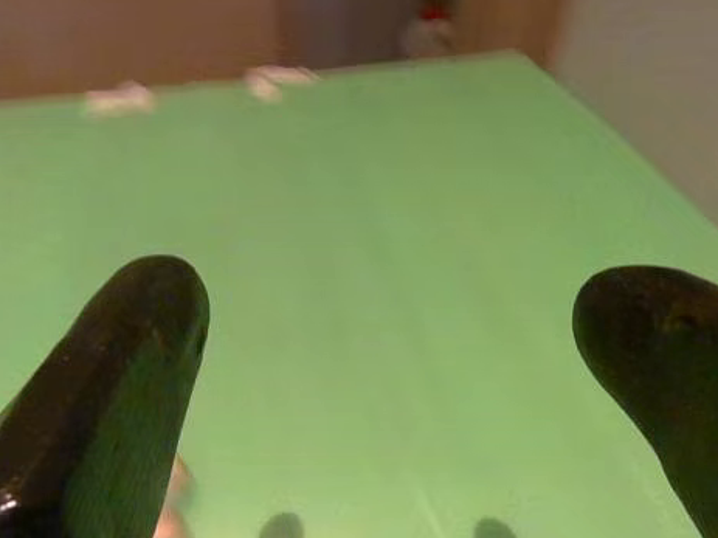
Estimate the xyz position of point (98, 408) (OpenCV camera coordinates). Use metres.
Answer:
(-0.027, 0.014, 0.064)

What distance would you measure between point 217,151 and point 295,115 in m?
0.06

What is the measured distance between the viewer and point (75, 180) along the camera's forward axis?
0.34 m

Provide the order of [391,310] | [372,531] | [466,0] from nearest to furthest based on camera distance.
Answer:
[372,531] < [391,310] < [466,0]

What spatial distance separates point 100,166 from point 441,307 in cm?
21.1

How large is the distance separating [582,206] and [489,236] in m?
0.07

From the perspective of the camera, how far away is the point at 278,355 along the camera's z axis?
9.92 inches

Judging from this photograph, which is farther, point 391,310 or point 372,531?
point 391,310

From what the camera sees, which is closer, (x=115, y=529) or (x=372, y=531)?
(x=115, y=529)

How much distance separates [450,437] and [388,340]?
52 mm

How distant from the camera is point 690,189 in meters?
0.40

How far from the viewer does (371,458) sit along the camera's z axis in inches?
8.56

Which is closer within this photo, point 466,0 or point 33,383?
point 33,383

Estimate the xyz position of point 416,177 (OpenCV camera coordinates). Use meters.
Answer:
(0.033, -0.052, 0.359)

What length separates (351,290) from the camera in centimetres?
28.3

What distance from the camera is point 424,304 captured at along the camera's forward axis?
0.28 m

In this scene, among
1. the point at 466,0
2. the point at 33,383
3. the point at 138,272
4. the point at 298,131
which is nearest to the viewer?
the point at 33,383

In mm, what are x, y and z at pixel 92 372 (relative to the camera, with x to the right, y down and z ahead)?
(-28, 11, 67)

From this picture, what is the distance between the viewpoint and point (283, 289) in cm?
28.2

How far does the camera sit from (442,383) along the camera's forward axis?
244 mm

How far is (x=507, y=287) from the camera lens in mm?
290

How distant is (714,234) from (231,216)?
257 mm

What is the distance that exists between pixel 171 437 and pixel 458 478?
149 millimetres
